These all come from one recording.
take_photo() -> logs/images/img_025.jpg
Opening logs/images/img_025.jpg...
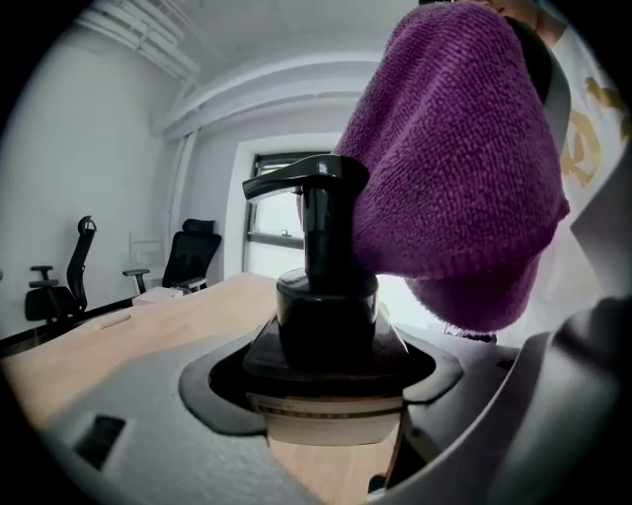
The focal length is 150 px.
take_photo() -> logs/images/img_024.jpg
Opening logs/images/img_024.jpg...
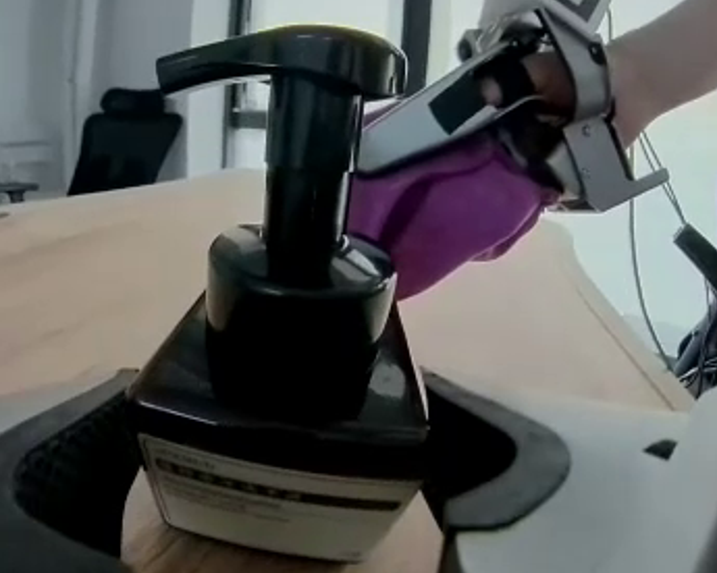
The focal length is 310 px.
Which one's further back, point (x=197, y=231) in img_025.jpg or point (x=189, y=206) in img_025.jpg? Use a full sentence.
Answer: Of point (x=197, y=231) in img_025.jpg and point (x=189, y=206) in img_025.jpg, the one with the larger depth is point (x=189, y=206) in img_025.jpg.
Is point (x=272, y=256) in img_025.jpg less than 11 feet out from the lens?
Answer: yes
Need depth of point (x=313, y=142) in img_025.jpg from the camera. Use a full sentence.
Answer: The camera sees point (x=313, y=142) in img_025.jpg at a depth of 3.7 feet.
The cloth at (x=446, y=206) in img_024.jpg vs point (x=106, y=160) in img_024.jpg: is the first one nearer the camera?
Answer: yes
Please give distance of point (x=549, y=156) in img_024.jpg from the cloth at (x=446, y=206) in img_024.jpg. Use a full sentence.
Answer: Measured in 3D, the distance from point (x=549, y=156) in img_024.jpg to the cloth at (x=446, y=206) in img_024.jpg is 0.2 feet.
